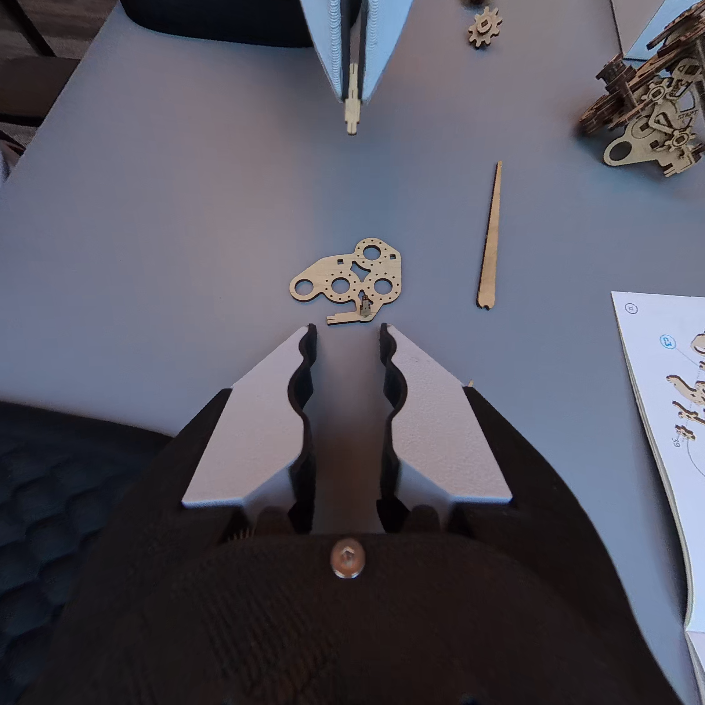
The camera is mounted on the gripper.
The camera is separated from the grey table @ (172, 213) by 17.8 centimetres.
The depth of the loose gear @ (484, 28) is 21.5 centimetres.
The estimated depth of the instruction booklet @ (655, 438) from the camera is 13.8 centimetres.
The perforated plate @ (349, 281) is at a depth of 16.3 centimetres.
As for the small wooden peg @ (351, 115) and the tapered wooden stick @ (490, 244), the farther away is the tapered wooden stick.
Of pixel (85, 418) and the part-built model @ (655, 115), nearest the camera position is pixel (85, 418).
